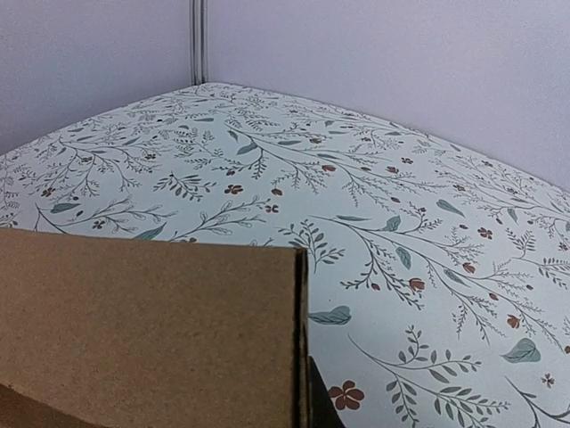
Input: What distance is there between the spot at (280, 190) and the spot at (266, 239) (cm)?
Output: 6.8 cm
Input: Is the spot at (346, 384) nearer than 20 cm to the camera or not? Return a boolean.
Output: True
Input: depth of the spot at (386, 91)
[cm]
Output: 46.1 cm
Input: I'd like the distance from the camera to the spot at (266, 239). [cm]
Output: 22.0 cm
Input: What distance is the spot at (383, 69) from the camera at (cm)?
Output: 44.6 cm
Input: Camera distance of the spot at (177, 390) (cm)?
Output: 4.2 cm
